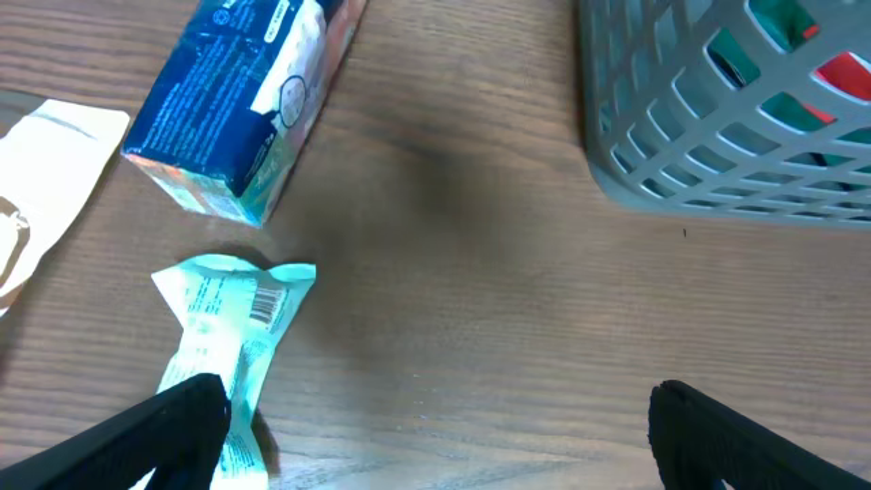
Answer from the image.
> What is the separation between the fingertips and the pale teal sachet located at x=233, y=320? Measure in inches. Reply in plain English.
Straight-line range from the fingertips to the pale teal sachet located at x=233, y=320: 6.0 in.
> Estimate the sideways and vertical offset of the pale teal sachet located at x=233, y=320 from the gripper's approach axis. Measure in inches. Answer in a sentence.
In the tool frame, pointing the fingers straight at the pale teal sachet located at x=233, y=320 calls for a shift of 3.9 in to the left and 2.1 in down.
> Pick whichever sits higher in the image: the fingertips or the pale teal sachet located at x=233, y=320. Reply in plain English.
The pale teal sachet located at x=233, y=320 is higher in the image.
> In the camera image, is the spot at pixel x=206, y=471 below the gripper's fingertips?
Yes.
